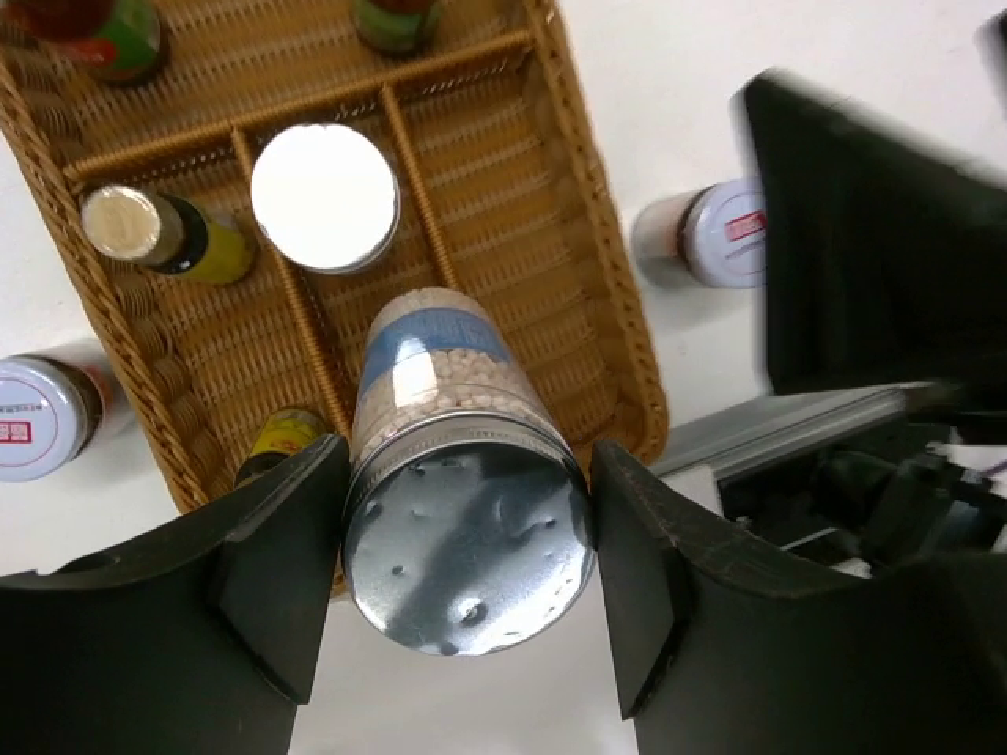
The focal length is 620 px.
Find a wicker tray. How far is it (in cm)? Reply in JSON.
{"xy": [480, 121], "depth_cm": 39.3}
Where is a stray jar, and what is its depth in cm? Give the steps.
Pixel: (65, 401)
Opposite edges: (45, 351), (69, 462)
Apparent size = sqrt((69 - 45)^2 + (462 - 351)^2) = 114 px
Physical size ≈ 6.0 cm
Distance from the camera = focal length * physical size / apparent size = 620 * 6.0 / 114 = 32.6 cm
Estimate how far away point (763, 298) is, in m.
0.158
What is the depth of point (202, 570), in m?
0.071
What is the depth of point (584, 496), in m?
0.117
